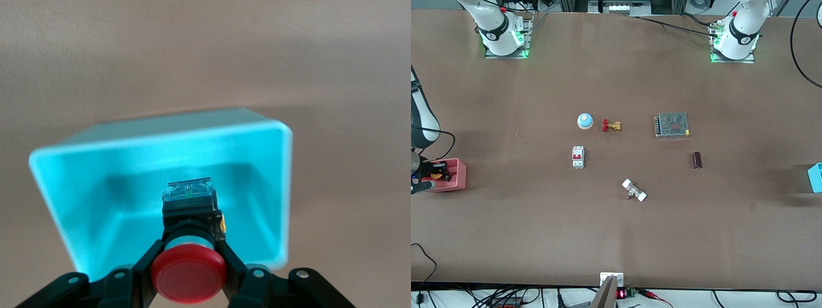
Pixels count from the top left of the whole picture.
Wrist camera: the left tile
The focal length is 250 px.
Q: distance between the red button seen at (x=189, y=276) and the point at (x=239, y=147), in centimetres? 12.1 cm or so.
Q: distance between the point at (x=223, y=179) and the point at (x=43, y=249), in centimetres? 19.3 cm or so.
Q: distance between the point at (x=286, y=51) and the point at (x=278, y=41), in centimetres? 1.0 cm or so.
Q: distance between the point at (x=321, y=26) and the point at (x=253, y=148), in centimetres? 10.4 cm or so.
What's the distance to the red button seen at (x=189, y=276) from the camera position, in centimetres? Roughly 12.0 cm.
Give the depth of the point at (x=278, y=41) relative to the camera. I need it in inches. Its depth is about 7.4 in.
